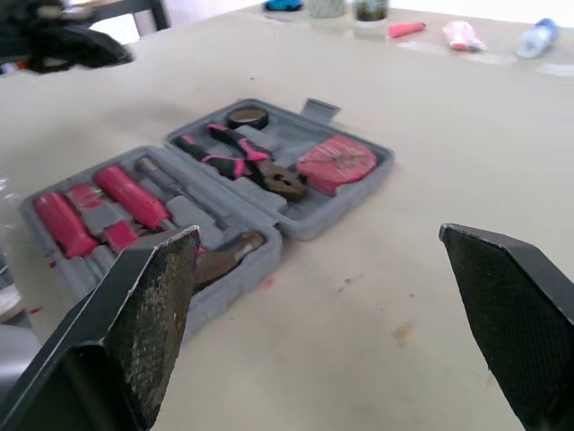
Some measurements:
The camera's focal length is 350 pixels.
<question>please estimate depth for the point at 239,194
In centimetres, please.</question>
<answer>26.4 cm.</answer>
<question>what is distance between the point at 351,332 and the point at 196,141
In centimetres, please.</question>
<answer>Around 23.3 cm, point to point.</answer>
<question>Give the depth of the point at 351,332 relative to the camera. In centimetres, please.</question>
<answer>I'd estimate 19.2 cm.</answer>
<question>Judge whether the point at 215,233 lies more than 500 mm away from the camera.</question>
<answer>no</answer>
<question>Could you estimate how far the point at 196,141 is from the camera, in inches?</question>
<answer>Roughly 13.3 in.</answer>
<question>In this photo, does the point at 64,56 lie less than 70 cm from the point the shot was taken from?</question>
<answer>yes</answer>
